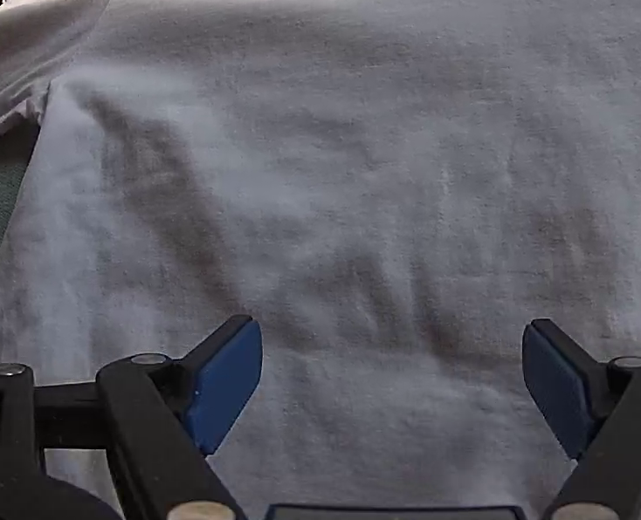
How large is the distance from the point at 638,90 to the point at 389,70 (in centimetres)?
8.3

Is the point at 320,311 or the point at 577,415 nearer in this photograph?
the point at 577,415

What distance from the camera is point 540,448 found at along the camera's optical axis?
0.535 ft

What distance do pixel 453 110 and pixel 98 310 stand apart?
15.1cm

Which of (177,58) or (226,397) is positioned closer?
(226,397)

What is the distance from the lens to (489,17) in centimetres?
19.9

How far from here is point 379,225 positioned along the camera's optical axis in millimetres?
199

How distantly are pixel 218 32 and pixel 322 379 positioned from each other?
0.476ft

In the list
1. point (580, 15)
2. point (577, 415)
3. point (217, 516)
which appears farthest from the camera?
point (580, 15)

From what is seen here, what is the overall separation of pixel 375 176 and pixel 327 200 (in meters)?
0.017

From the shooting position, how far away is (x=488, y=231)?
7.20 inches

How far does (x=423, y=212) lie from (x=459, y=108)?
3.5 centimetres

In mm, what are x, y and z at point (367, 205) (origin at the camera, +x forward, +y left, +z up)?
(202, -14, 17)

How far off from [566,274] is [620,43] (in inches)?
2.94

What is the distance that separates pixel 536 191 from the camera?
17.9 centimetres

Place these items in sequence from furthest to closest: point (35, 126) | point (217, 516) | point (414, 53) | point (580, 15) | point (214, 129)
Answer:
point (35, 126)
point (214, 129)
point (414, 53)
point (580, 15)
point (217, 516)

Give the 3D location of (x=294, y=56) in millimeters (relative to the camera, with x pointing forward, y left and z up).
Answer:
(230, 10, 74)

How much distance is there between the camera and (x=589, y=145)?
0.174 metres

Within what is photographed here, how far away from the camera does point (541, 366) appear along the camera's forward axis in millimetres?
118

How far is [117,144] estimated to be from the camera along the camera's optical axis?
0.258 m

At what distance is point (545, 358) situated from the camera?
0.116 metres

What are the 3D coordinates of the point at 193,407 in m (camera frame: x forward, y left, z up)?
(0.099, 0.020, -0.023)
